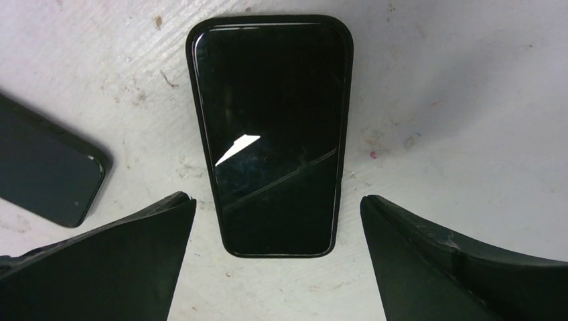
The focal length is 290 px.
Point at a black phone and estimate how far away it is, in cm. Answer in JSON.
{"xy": [271, 134], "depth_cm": 15.0}
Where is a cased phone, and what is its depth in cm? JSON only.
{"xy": [43, 167], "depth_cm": 17.2}
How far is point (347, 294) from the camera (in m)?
0.241
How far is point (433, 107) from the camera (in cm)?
15.1
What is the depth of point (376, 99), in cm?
15.0
